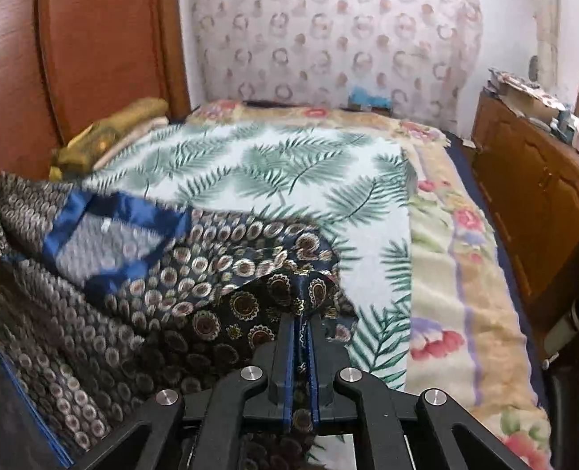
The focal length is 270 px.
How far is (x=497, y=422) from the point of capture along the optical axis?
11.04 inches

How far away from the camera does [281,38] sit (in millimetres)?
1736

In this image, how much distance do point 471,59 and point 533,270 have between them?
1577mm

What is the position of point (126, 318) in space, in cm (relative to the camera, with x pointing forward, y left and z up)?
(18.4, 13.1, -6.5)

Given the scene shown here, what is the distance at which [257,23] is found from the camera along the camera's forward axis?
1.682m

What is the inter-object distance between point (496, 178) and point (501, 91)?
0.629 meters

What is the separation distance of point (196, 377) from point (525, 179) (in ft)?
5.232

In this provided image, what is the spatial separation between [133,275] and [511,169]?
1756 millimetres

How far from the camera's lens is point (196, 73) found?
6.726ft

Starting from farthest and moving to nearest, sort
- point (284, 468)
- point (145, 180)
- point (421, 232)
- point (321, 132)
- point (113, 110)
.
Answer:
1. point (113, 110)
2. point (421, 232)
3. point (321, 132)
4. point (145, 180)
5. point (284, 468)

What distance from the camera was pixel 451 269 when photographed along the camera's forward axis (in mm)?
548

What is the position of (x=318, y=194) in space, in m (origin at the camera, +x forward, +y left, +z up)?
(0.325, -0.035, 0.049)

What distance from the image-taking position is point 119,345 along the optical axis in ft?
0.571

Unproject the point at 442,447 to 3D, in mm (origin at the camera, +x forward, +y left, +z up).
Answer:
(42, -35, -49)

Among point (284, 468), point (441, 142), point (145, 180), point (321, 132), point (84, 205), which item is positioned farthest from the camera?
point (441, 142)

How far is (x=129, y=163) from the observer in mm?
441

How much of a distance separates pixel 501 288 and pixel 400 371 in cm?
55.0

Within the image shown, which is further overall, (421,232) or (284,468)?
(421,232)

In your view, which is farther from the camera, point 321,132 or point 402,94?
point 402,94

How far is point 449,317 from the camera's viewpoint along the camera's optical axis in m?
0.459

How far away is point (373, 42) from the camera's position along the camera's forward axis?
159.2 centimetres

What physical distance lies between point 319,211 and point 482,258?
545 mm
